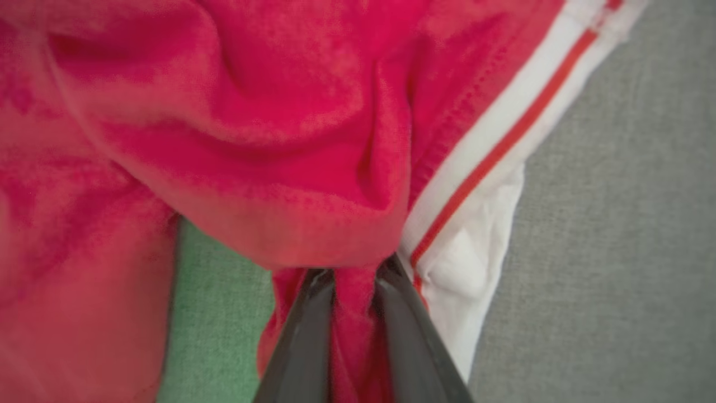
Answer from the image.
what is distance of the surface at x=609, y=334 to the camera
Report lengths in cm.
9.7 cm

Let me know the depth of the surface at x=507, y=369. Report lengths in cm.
10.1 cm

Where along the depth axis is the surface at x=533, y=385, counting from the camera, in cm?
10.2 cm

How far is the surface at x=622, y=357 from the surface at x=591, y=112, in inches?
3.7 in

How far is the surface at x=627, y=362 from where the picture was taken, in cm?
9.8 cm

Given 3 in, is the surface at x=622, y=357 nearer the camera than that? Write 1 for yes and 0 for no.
0

